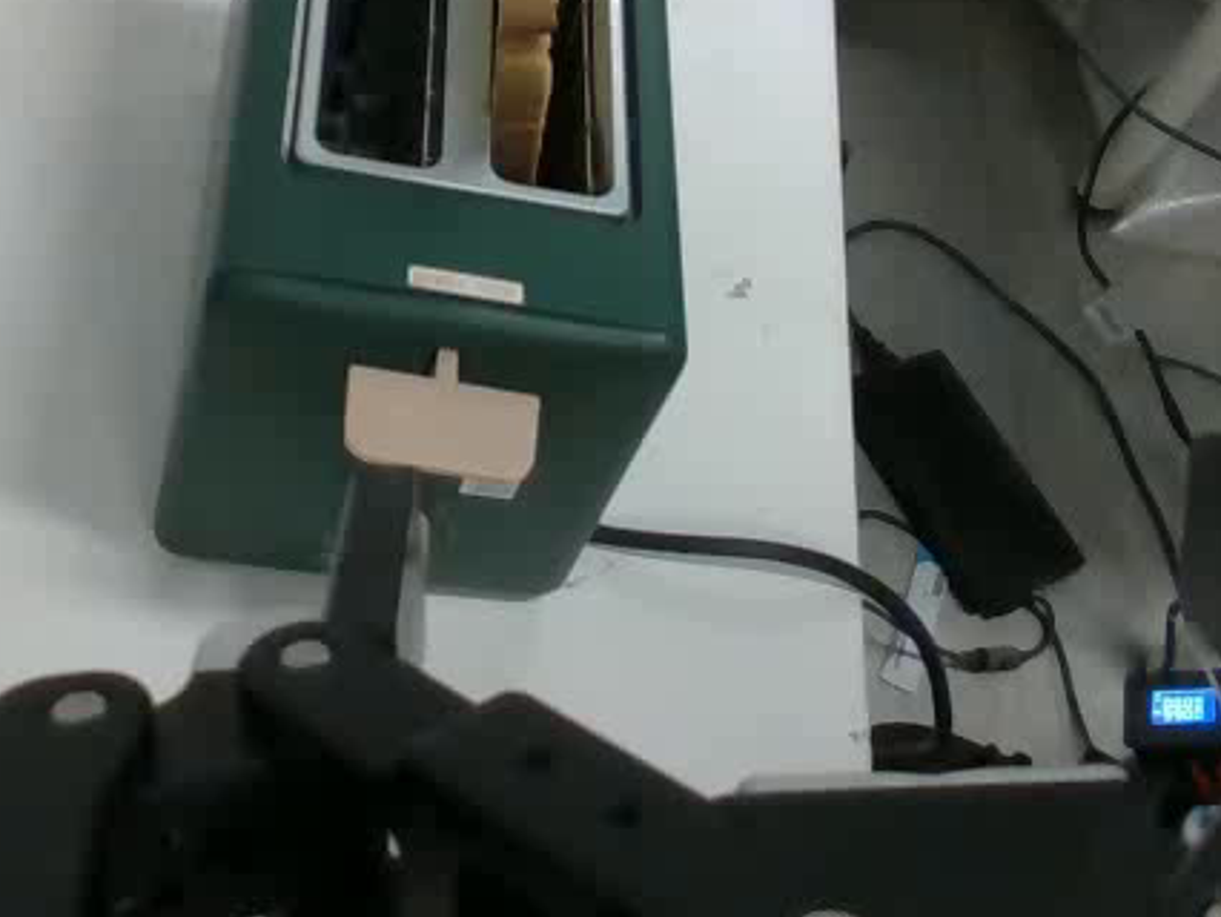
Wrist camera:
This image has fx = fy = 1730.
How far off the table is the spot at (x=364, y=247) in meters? It's 0.158 m up.
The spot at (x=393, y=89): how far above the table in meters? It's 0.075 m up.
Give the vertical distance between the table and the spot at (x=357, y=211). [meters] It's 0.158 m up.
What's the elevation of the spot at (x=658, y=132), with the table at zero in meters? Its height is 0.156 m.
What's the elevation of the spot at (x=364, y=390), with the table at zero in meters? Its height is 0.146 m.
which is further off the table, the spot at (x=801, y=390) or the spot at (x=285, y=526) It's the spot at (x=285, y=526).
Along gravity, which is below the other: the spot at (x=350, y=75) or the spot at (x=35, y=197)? The spot at (x=35, y=197) is lower.
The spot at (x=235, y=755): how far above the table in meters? Its height is 0.380 m.
